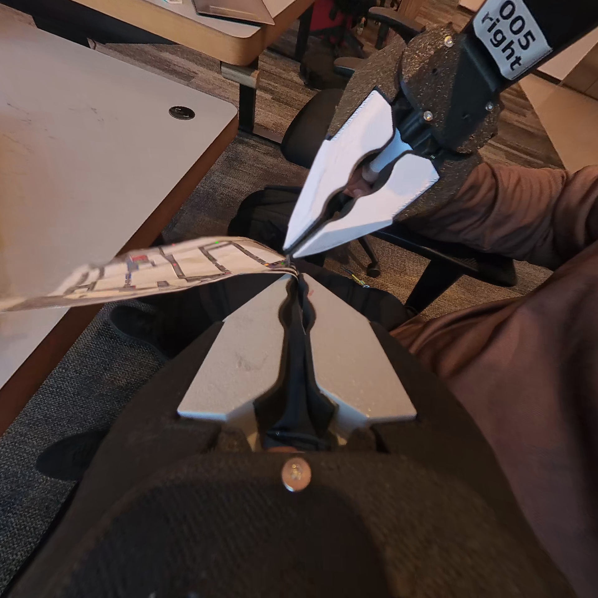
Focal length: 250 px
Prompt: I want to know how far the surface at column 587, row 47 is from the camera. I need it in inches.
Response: 137.9 inches

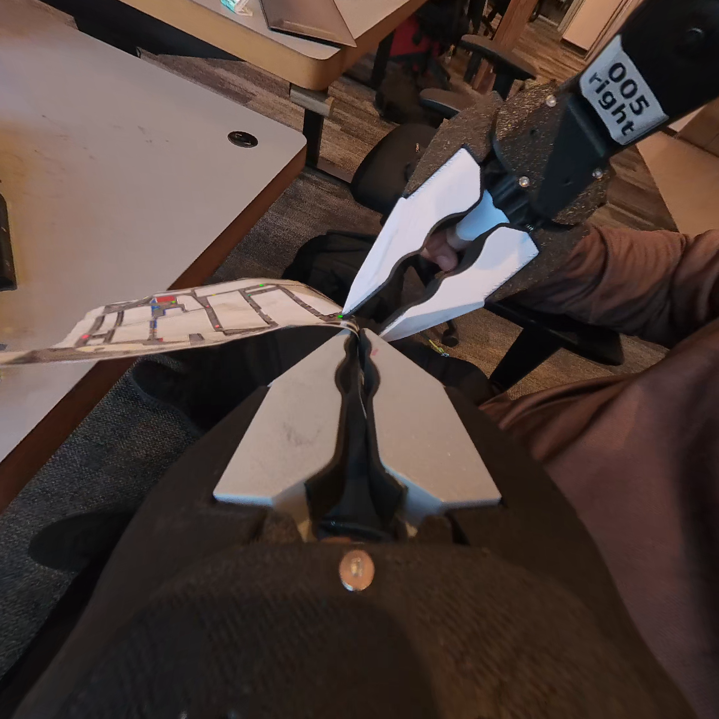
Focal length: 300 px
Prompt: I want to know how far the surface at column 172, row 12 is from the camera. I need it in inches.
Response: 14.0 inches

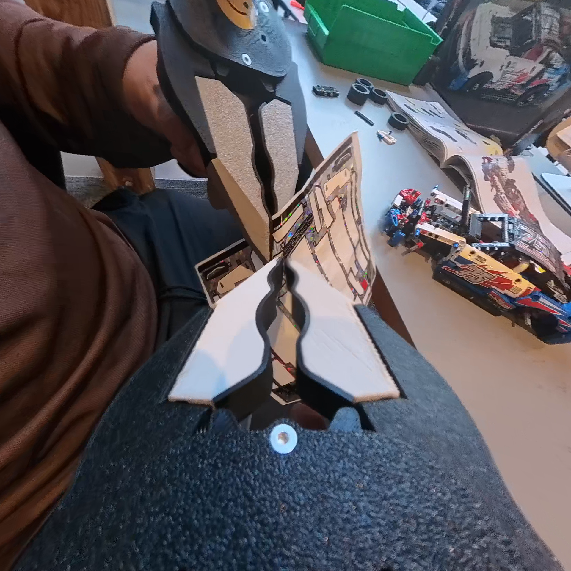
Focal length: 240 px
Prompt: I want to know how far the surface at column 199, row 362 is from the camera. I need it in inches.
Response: 2.9 inches

